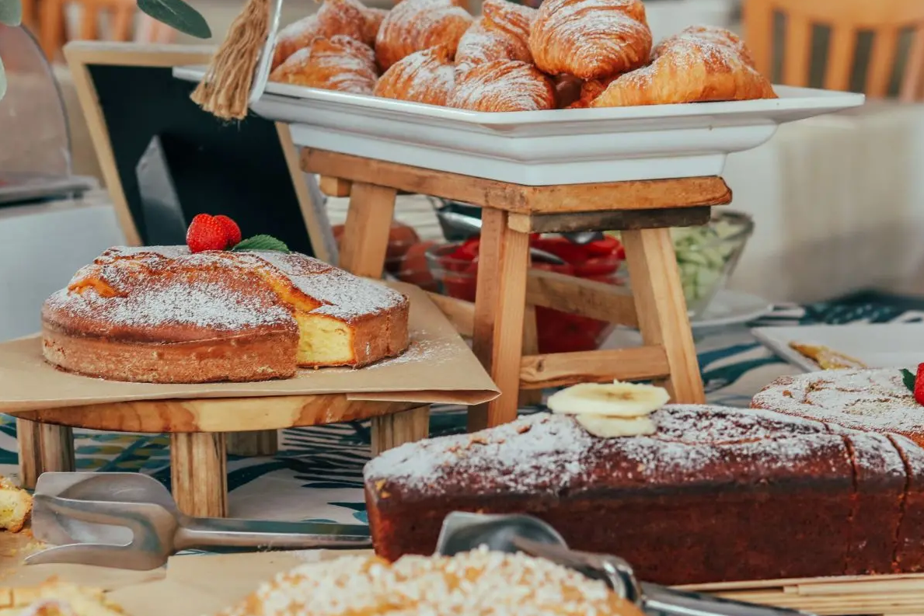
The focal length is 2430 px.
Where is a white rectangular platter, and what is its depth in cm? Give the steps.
Position in the image: (540, 133)
Opposite edges: (176, 74), (862, 103)
Apparent size = sqrt((862 - 176)^2 + (103 - 74)^2) = 687 px
Real size: about 44.6 cm
Distance = focal length * real size / apparent size = 2430 * 44.6 / 687 = 157.8 cm
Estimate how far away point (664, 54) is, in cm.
157.3
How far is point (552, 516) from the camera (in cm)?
130.7
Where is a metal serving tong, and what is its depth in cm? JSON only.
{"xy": [647, 595], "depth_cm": 125.1}
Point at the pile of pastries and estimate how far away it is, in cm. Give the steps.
Position in the image: (516, 54)
Opposite edges: (274, 50), (753, 63)
Apparent size = sqrt((753 - 274)^2 + (63 - 50)^2) = 479 px
Real size: about 31.8 cm
Distance = focal length * real size / apparent size = 2430 * 31.8 / 479 = 161.3 cm
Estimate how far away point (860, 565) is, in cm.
133.4
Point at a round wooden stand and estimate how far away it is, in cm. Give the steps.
Position in the image: (208, 436)
Opposite edges: (20, 447), (427, 421)
Apparent size = sqrt((427 - 20)^2 + (447 - 421)^2) = 408 px
Real size: about 24.8 cm
Distance = focal length * real size / apparent size = 2430 * 24.8 / 408 = 147.7 cm
